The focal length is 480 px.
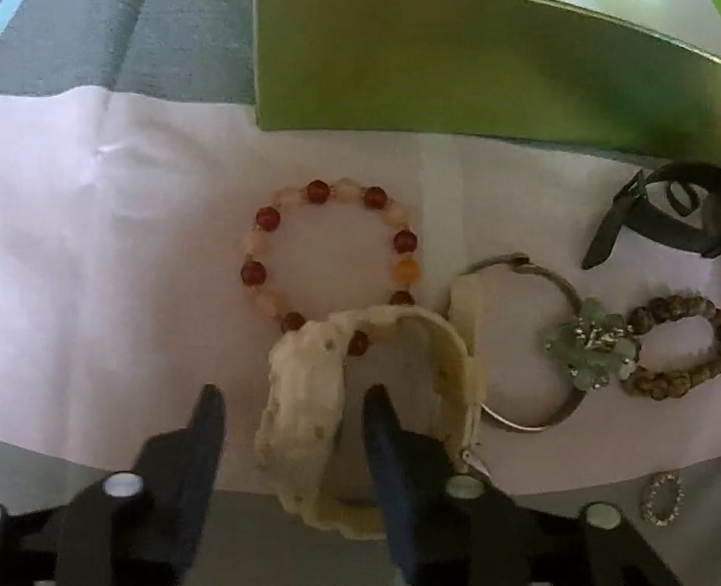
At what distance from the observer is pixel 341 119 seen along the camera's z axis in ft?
0.511

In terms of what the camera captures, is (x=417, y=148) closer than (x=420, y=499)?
No

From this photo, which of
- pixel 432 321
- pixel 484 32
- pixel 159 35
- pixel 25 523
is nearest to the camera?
pixel 25 523

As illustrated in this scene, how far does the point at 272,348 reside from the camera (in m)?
0.140

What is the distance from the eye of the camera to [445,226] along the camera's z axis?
161 mm

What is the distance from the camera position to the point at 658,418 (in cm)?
16.0

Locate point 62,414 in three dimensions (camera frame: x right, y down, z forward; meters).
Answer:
(-0.091, 0.039, 0.123)

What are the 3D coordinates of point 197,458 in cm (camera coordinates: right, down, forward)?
(-3.1, 3.3, 8.5)

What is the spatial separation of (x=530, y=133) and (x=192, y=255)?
135mm

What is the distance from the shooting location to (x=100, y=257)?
0.136m

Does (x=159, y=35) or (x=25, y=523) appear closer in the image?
(x=25, y=523)

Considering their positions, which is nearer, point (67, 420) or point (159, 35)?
point (67, 420)

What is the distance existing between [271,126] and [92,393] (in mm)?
107

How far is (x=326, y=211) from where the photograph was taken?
0.154 meters

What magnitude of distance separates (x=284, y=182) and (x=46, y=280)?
0.087 metres

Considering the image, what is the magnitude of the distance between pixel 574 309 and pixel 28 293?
7.53 inches

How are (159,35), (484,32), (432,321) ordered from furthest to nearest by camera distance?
1. (159,35)
2. (432,321)
3. (484,32)

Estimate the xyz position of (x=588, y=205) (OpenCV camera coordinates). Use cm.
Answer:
(9.4, -3.4, 17.6)

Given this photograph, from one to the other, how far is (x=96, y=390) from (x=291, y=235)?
0.079m

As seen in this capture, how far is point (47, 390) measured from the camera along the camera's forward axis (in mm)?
123

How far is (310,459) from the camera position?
0.120m

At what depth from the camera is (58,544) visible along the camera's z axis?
55 mm

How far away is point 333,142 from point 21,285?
0.119 meters
